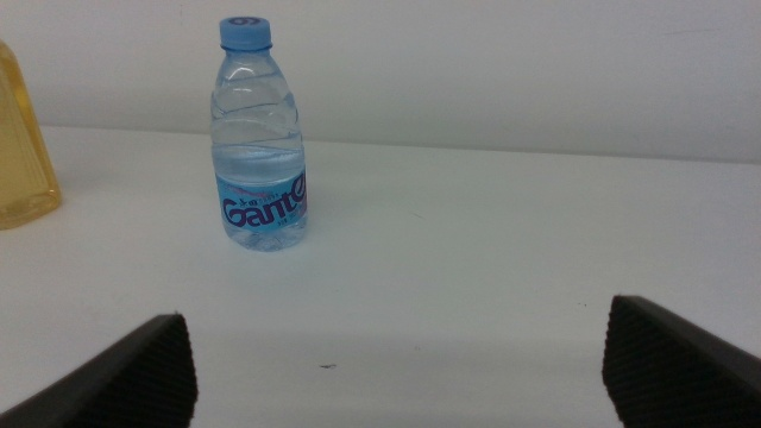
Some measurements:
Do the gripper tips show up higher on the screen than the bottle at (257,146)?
No.

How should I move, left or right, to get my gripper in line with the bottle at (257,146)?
That's left.

